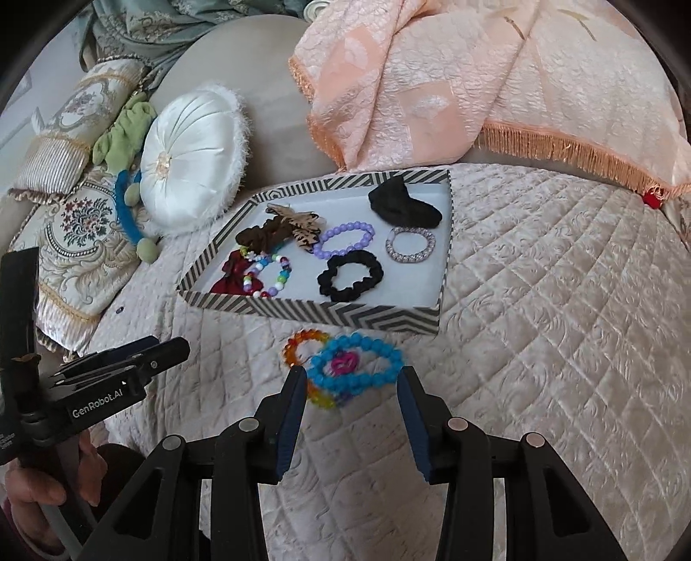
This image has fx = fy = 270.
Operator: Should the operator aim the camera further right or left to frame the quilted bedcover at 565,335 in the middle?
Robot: Right.
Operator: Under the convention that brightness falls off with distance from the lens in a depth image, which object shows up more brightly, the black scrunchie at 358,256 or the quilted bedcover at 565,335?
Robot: The quilted bedcover.
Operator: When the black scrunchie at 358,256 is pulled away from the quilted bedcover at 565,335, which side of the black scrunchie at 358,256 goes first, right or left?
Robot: Left.
